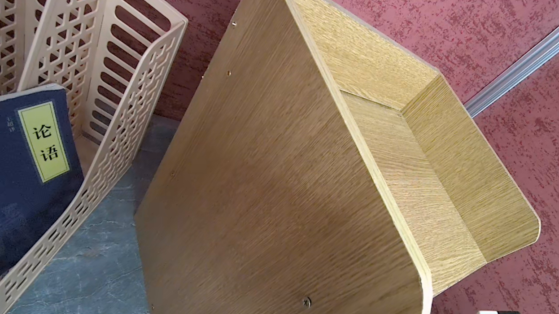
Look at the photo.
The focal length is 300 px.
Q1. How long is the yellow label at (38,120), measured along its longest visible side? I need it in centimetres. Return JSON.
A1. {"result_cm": 8.4}

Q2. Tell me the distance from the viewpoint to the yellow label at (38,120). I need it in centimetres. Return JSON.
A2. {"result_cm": 31.3}

